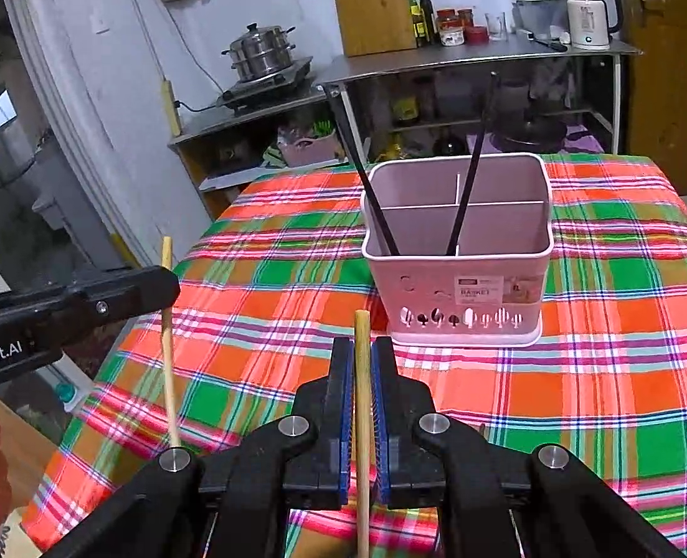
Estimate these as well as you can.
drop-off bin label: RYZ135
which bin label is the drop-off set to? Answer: RYZ135
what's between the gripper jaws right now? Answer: a light wooden chopstick
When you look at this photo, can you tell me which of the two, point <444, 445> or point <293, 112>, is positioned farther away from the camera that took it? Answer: point <293, 112>
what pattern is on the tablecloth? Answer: multicolour plaid
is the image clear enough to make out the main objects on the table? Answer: Yes, the scene is well lit and the objects on the table are easy to make out.
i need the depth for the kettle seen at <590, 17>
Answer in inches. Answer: roughly 33.1 in
